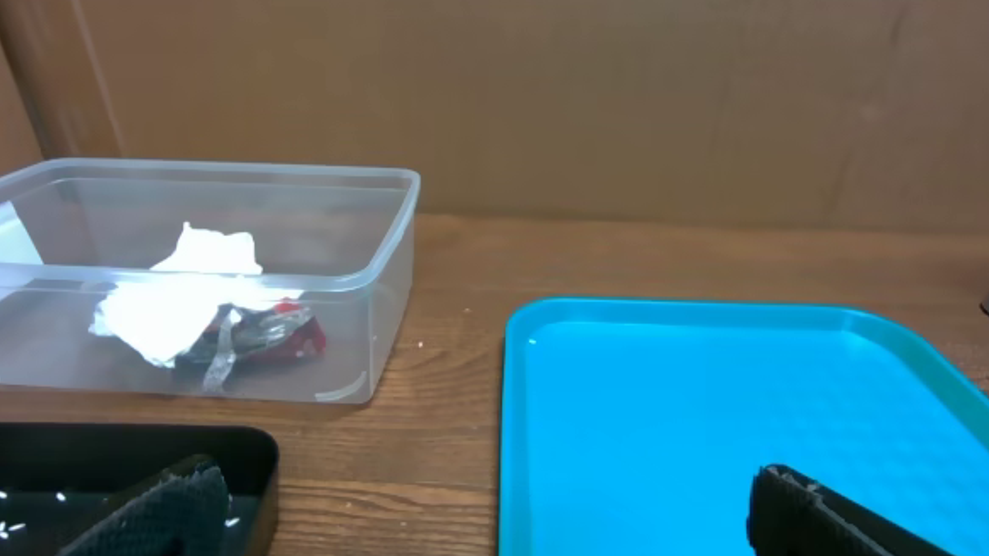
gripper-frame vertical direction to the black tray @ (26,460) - down
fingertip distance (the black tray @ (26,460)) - 31.3 cm
